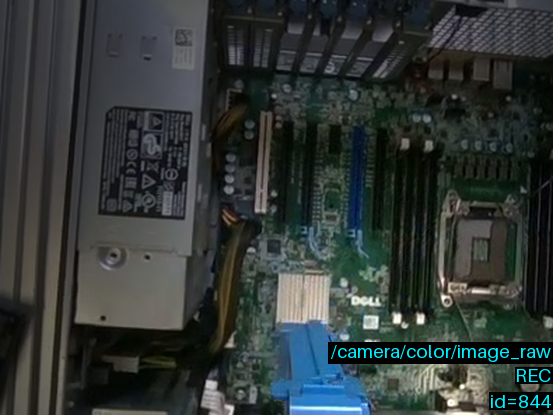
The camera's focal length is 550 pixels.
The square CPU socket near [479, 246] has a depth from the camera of 485 millimeters.
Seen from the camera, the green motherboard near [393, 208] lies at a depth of 481 millimeters.
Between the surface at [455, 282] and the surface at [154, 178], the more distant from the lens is the surface at [455, 282].
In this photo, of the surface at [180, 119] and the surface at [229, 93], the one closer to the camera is the surface at [180, 119].
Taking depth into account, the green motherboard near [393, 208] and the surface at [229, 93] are 172 millimeters apart.
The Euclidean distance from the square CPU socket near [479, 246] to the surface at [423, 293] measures 67 millimeters.
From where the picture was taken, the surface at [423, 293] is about 476 millimeters away.
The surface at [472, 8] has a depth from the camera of 350 millimeters.
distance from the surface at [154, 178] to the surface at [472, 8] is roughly 225 millimeters
